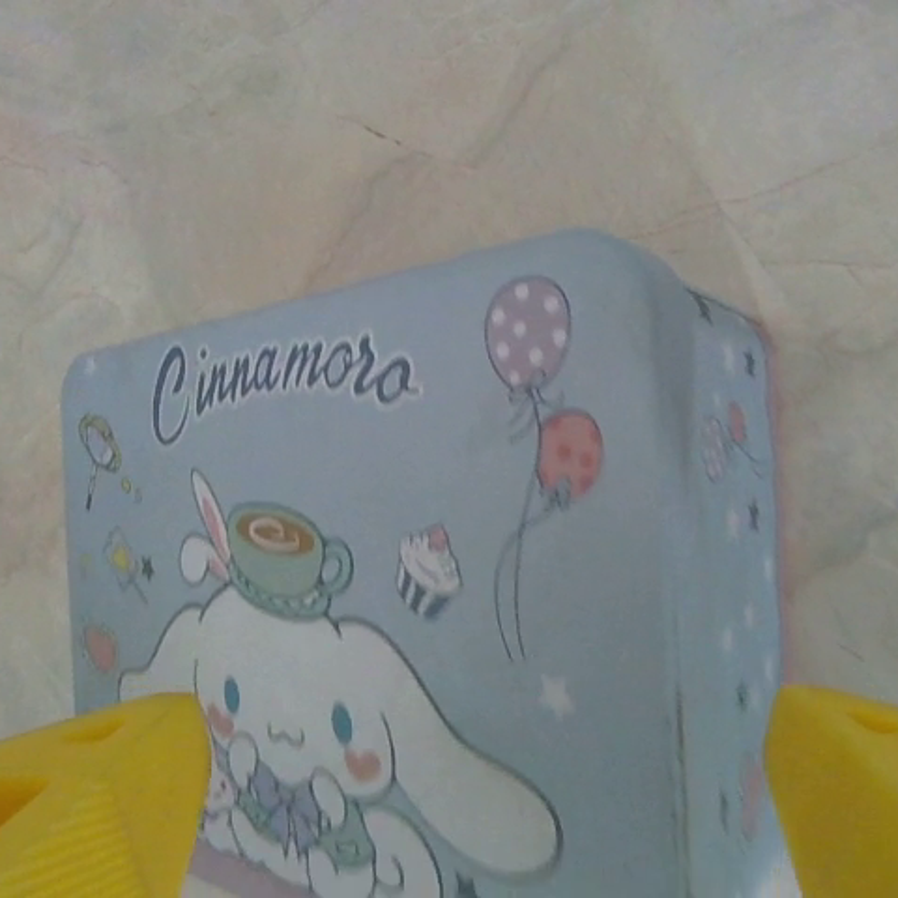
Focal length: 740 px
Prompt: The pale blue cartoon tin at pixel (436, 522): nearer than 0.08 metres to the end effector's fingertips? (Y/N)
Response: Y

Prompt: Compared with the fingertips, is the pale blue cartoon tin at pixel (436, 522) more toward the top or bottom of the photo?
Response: top

